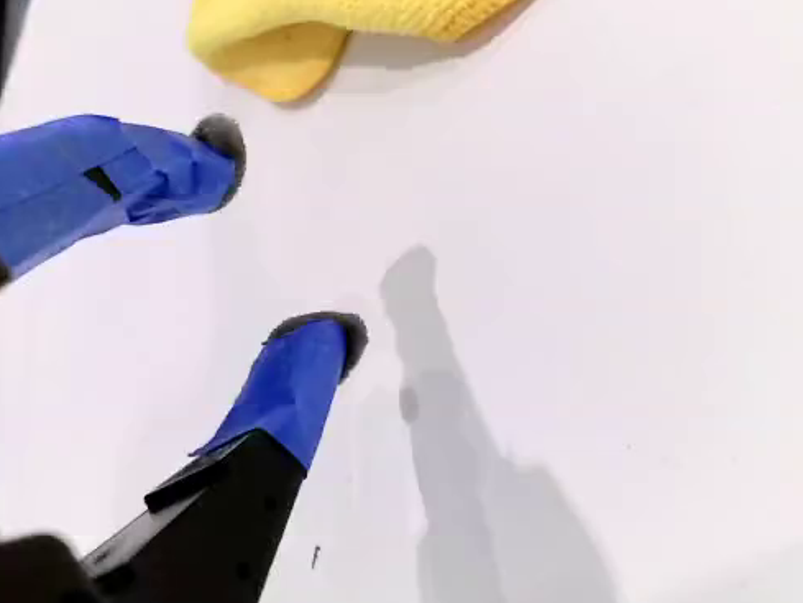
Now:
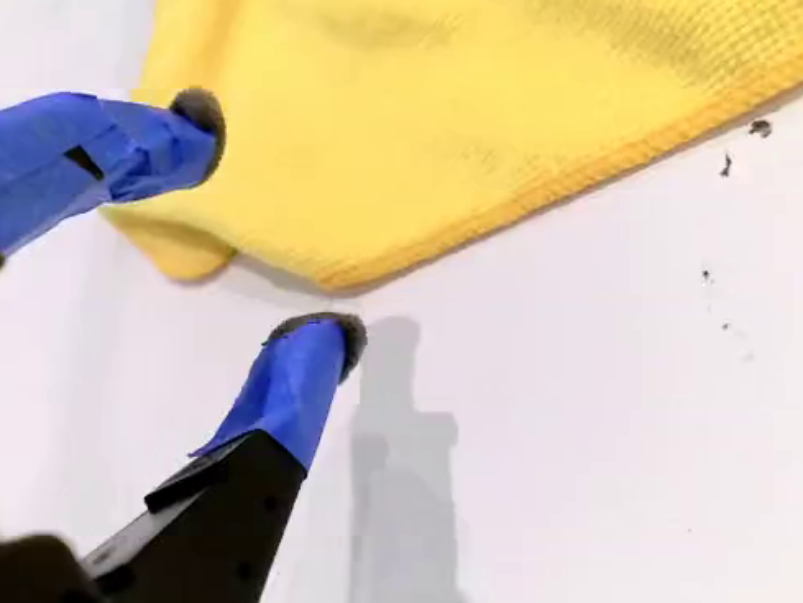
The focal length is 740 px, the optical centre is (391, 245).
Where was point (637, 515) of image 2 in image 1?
out of view
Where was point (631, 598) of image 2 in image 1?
out of view
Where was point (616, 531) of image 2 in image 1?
out of view
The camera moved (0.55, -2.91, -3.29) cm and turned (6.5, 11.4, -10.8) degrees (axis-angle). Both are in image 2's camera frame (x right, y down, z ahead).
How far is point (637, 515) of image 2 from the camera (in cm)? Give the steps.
Same point in image 1: out of view, so can't triangulate
Depth by eye ~ 11.9 cm
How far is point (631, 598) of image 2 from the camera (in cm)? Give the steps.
Same point in image 1: out of view, so can't triangulate
Depth by eye ~ 11.6 cm
